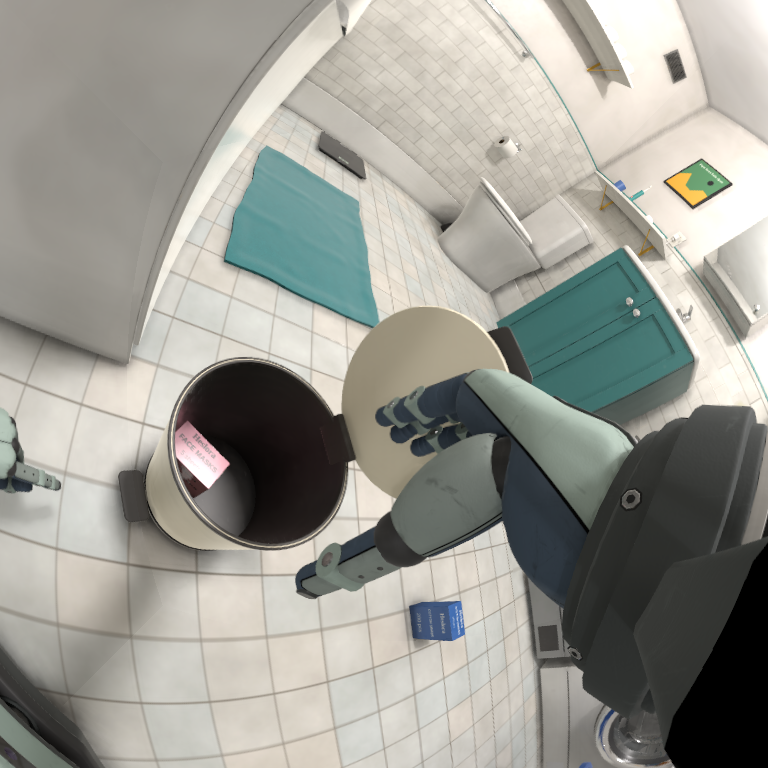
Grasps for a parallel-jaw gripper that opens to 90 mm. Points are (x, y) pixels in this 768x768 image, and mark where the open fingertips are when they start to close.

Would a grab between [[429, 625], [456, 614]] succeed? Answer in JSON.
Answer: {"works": true}

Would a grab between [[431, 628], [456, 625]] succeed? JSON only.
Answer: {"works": true}

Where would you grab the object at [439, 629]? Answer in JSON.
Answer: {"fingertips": [[441, 642], [446, 600]]}

